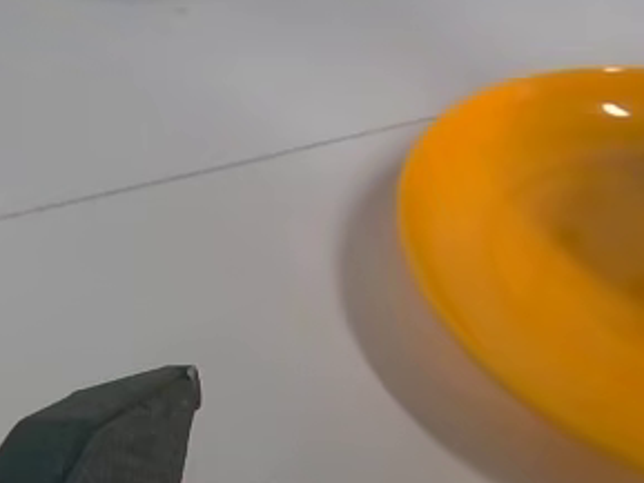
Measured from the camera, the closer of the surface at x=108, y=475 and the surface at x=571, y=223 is the surface at x=108, y=475.
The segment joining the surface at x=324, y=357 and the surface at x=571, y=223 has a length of 3.7 in.
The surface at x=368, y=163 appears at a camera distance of 11.7 in.
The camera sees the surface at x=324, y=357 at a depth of 8.8 in.
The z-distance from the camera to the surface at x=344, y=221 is 10.7 in.
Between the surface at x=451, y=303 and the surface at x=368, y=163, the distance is 3.5 in.
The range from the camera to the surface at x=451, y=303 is 8.7 in.
